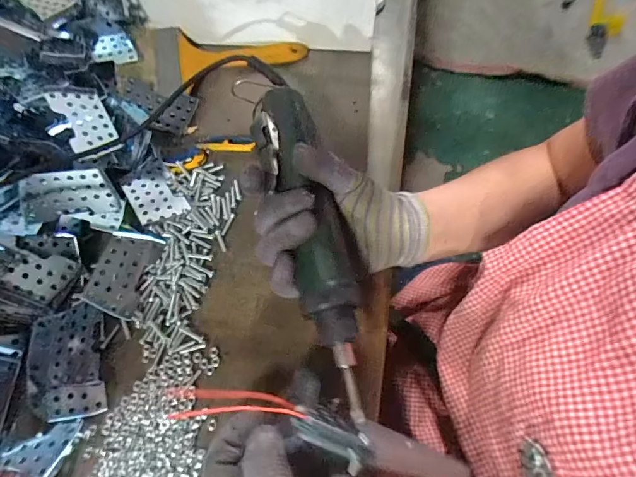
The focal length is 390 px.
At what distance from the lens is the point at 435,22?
1.201m

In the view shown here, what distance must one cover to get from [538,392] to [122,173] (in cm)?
37.4

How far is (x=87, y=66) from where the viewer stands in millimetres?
385

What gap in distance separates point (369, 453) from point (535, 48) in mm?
1519

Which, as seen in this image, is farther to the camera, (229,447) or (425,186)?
(425,186)

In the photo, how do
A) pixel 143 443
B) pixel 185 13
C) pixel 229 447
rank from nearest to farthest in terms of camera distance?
pixel 229 447 < pixel 143 443 < pixel 185 13

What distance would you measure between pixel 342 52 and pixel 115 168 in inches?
10.49

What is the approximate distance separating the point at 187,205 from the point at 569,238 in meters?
0.301

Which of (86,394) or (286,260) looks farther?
(86,394)

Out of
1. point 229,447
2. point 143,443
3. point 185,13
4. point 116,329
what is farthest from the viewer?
point 185,13

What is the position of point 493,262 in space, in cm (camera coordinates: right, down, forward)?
(12.9, 1.8, 28.6)

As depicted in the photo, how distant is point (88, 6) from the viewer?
1.290 ft

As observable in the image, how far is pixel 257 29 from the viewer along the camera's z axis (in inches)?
16.22

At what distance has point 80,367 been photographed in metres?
0.305

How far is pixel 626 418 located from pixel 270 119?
0.276 m

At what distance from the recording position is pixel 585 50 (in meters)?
1.307

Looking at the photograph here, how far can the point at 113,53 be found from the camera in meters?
0.393

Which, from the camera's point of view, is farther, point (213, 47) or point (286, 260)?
point (213, 47)

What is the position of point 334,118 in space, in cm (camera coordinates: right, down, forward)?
(1.7, -12.5, 40.3)

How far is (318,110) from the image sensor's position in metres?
0.403

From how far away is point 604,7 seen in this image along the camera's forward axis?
1286 millimetres

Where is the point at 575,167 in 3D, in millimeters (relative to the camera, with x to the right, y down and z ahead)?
(224, -62, 339)

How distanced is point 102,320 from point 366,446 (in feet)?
0.763
